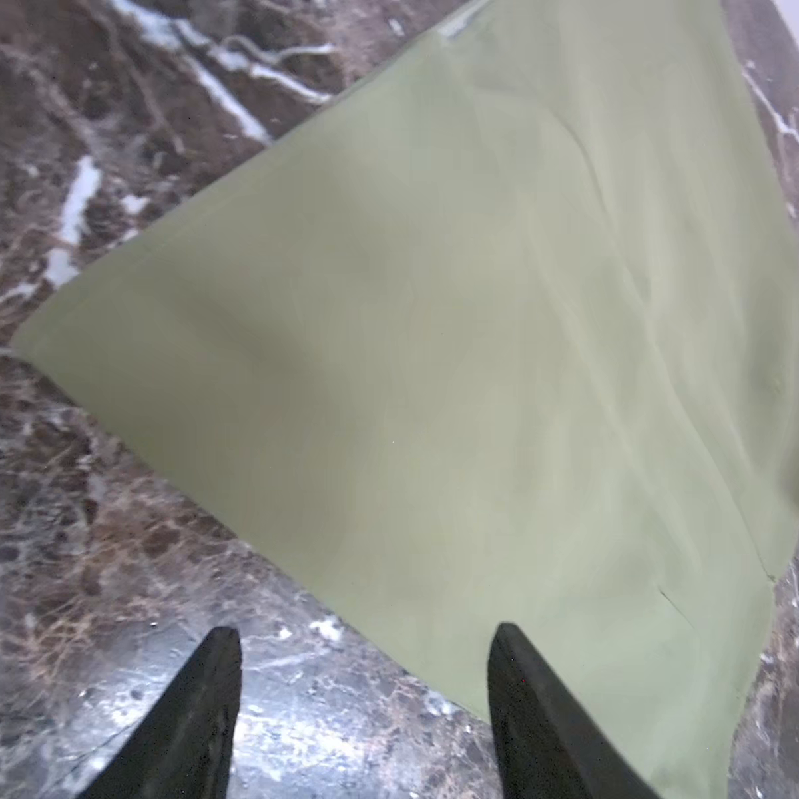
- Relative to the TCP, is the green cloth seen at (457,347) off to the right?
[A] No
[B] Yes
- B
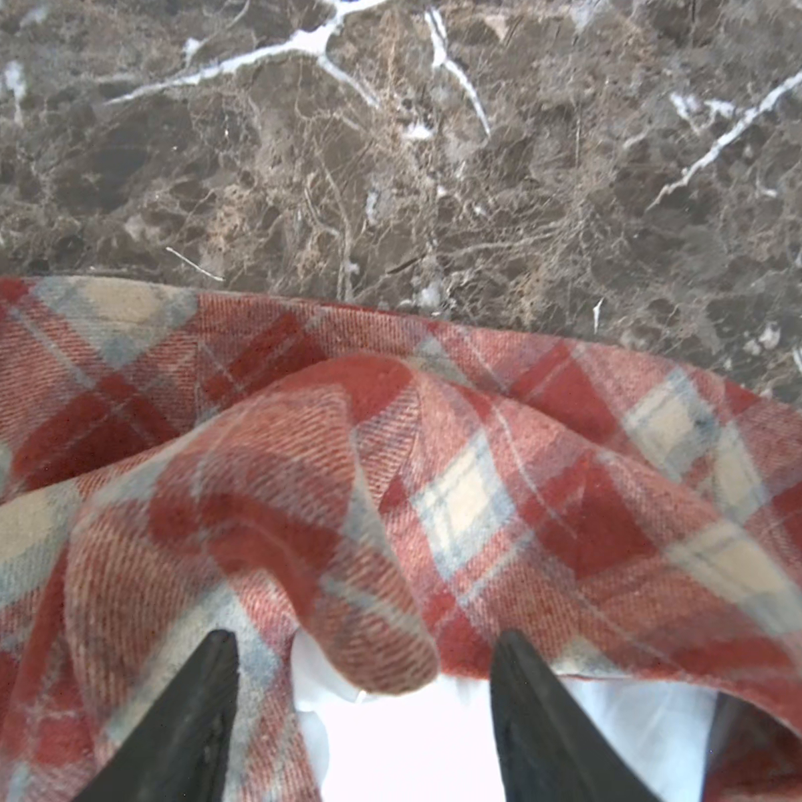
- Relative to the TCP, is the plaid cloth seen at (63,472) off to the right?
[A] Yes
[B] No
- B
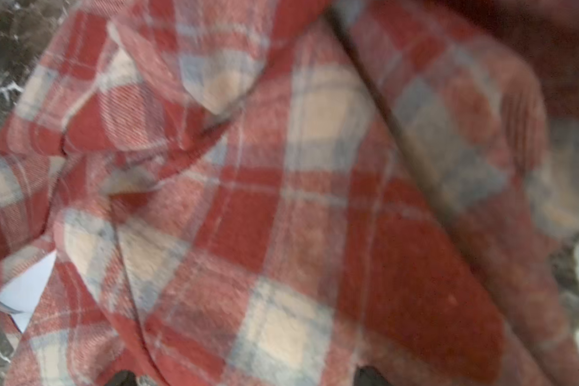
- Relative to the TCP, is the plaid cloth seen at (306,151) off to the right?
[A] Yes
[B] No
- A
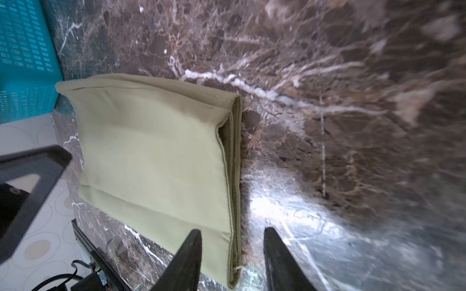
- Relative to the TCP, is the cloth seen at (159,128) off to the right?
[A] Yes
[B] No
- B
